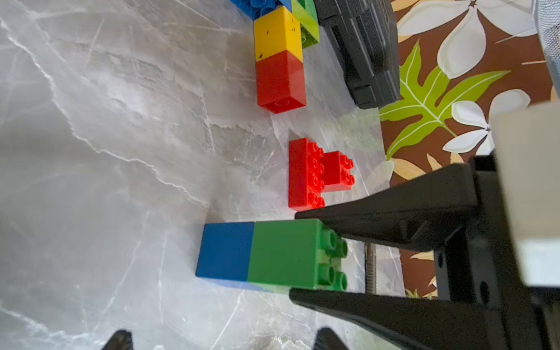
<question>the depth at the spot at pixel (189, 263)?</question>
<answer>around 18.6cm</answer>
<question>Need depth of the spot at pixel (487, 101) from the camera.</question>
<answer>around 68.4cm</answer>
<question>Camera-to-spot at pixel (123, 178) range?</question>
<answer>around 15.2cm</answer>
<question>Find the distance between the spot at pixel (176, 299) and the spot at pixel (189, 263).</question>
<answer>around 2.1cm</answer>
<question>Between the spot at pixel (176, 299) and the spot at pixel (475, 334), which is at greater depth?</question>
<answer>the spot at pixel (176, 299)</answer>
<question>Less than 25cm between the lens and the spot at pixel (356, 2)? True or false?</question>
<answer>false</answer>
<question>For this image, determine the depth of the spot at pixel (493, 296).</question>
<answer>around 13.6cm</answer>
